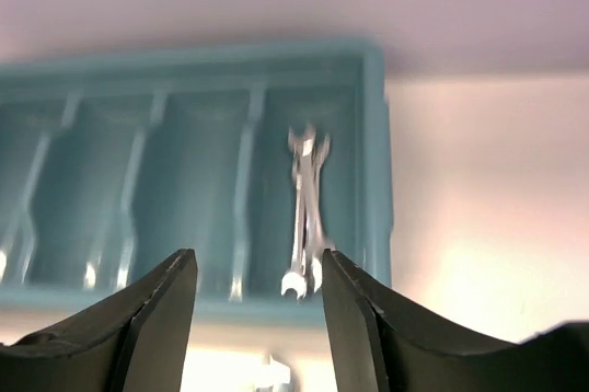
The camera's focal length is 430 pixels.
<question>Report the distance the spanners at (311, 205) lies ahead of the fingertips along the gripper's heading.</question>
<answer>0.211 metres.</answer>
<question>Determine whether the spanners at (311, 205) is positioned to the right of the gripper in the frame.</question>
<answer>Yep.</answer>
